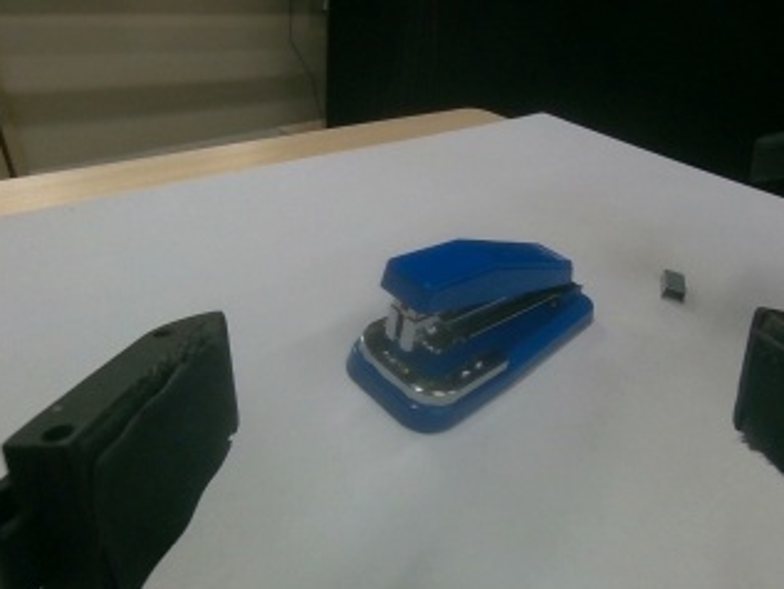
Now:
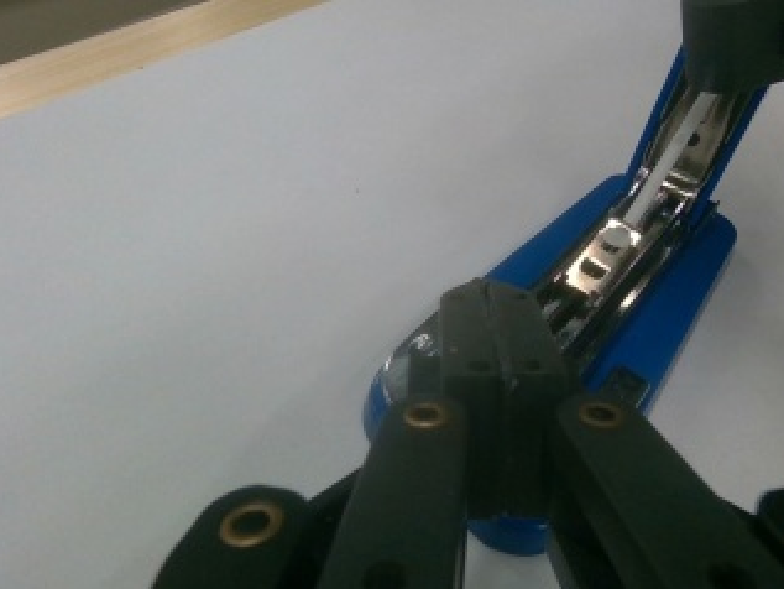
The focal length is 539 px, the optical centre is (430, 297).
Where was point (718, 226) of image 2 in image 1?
[580, 299]
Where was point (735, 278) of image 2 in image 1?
[590, 332]
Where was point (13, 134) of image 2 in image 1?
[156, 200]
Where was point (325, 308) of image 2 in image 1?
[335, 312]
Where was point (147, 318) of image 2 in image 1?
[231, 302]
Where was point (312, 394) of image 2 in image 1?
[322, 350]
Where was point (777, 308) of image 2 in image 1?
[611, 350]
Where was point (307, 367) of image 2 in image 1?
[321, 337]
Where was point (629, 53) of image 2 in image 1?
[563, 204]
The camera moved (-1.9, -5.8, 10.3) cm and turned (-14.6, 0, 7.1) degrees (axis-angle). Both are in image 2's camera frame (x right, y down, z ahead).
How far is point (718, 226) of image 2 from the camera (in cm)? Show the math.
Match in image 1: (580, 299)
Lens distortion: small
Corrected for the turn = (580, 299) rotated by (14.6, 0, -7.1) degrees = (576, 139)
Shift in x = 576 − 718 = -142 px
Pixels from centre = 576 − 430 = 146 px
Depth = (focal length × move right − pixels from centre × move ahead) ÷ shift = (539 × (-1.9) − 146 × 10.3) ÷ (-142) = (-1024.1 − 1503.8) ÷ (-142) = -2527.9 ÷ (-142) = 17.8 cm
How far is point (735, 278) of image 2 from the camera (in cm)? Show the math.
Match in image 1: (590, 332)
Lens distortion: small
Corrected for the turn = (590, 332) rotated by (14.6, 0, -7.1) degrees = (588, 173)
Shift in x = 588 − 735 = -147 px
Pixels from centre = 588 − 430 = 158 px
Depth = (focal length × move right − pixels from centre × move ahead) ÷ shift = (539 × (-1.9) − 158 × 10.3) ÷ (-147) = (-1024.1 − 1627.4) ÷ (-147) = -2651.5 ÷ (-147) = 18.0 cm
